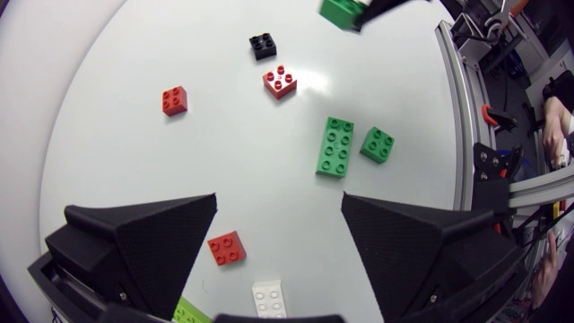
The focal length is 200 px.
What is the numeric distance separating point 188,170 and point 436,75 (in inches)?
16.33

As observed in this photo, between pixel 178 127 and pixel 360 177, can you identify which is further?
pixel 178 127

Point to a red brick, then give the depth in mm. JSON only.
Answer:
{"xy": [225, 248], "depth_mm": 192}

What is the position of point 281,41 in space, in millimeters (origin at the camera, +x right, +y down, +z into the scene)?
(5, -159, 282)

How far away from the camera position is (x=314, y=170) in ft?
0.752

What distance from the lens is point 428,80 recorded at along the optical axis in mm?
255

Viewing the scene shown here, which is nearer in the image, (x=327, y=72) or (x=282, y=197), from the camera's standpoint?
(x=282, y=197)

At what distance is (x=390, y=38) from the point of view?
0.917 ft

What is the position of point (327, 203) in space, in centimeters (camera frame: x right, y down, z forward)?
(5.6, 6.4, 21.8)

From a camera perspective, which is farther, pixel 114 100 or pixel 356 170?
pixel 114 100

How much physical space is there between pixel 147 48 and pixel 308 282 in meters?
0.465

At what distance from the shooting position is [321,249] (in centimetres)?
20.4

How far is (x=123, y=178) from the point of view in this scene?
0.781 ft

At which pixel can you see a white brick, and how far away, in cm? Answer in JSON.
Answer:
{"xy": [268, 296], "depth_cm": 17.5}

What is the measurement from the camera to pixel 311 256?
20.3 cm

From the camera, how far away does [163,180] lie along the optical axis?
0.234m

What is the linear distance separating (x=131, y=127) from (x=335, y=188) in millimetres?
308

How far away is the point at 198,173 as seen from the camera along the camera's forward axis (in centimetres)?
23.5

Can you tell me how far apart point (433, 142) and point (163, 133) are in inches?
15.03
